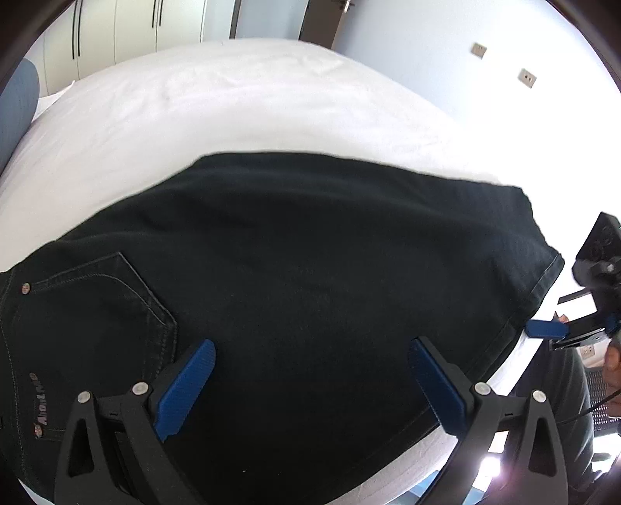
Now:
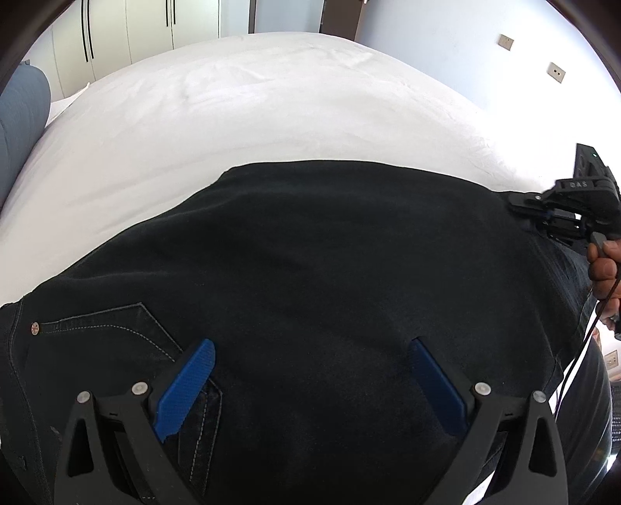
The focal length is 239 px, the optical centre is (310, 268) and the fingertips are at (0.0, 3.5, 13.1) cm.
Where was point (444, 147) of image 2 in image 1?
[395, 144]
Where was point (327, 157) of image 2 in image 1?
[283, 150]
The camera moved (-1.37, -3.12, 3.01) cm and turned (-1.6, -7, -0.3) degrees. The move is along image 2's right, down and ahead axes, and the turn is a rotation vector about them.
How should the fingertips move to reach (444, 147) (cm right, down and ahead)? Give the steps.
Match in image 1: (395, 144)
Lens distortion: too large to triangulate
Depth: about 23.3 cm
Right of the camera: about 16.5 cm
Down from the camera: about -14.8 cm
From the fingertips = (right, down, depth) - fingertips = (16.5, -14.8, 23.3) - (0.0, 3.5, 13.1) = (16.5, -18.3, 10.2) cm
Between the fingers? no
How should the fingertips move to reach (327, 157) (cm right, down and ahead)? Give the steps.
Match in image 1: (283, 150)
Lens distortion: too large to triangulate
Depth: about 19.8 cm
Right of the camera: about 1.5 cm
Down from the camera: about -9.9 cm
From the fingertips = (right, down, depth) - fingertips = (1.5, -9.9, 19.8) - (0.0, 3.5, 13.1) = (1.5, -13.4, 6.7) cm
Between the fingers? no
